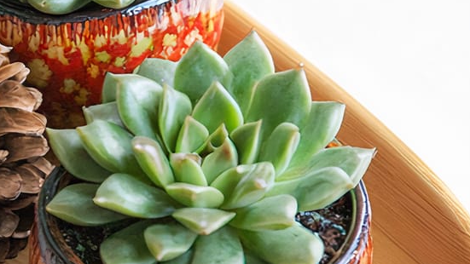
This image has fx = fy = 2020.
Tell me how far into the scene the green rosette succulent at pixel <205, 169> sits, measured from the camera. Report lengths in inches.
19.3 in, roughly.
